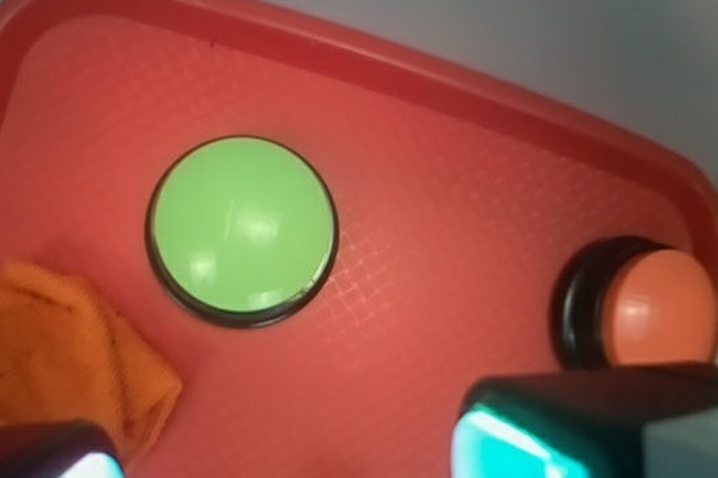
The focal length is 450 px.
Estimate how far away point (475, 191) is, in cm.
22.5
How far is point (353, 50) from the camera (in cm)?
20.3
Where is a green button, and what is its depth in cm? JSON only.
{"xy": [241, 222], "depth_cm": 17.8}
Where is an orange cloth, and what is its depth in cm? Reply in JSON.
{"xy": [27, 349], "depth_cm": 17.1}
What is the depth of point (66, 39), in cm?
20.3
